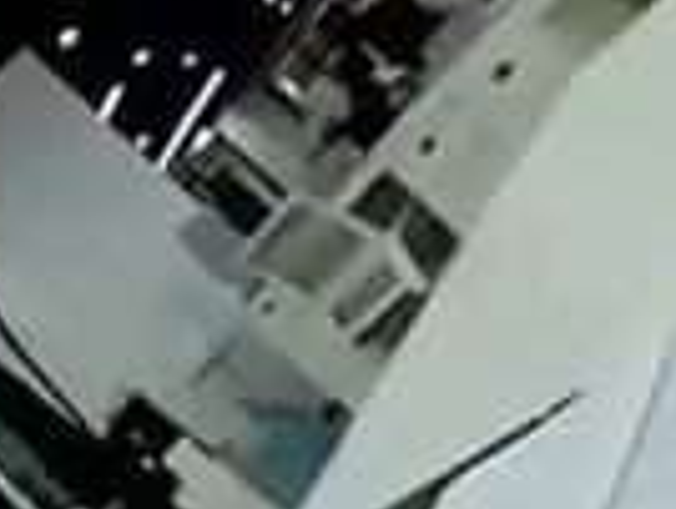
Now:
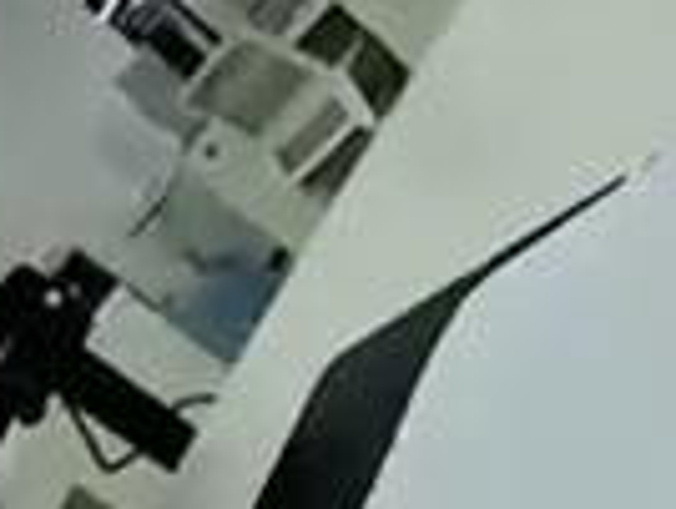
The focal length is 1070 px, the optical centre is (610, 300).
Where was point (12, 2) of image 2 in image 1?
[75, 150]
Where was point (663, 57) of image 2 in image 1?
[579, 329]
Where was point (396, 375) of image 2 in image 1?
out of view
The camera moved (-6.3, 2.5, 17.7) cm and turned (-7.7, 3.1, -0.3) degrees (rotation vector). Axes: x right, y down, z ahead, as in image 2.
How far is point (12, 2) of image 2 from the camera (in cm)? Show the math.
Match in image 1: (75, 150)
Lens distortion: too large to triangulate
Estimated depth ≈ 410.0 cm
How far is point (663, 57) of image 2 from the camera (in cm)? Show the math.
Match in image 1: (579, 329)
Lens distortion: small
With the camera's turn undone = (579, 329) rotated by (7.7, -3.1, 0.3) degrees = (521, 184)
Shift in x = 521 - 663 = -142 px
Pixels from centre = 521 - 610 = -89 px
Depth = (focal length × move right - pixels from centre × move ahead) / shift = (1070 × (-6.3) - (-89) × 17.7) / (-142) = (-6741 - (-1575.3)) / (-142) = -5165.7 / (-142) = 36.4 cm
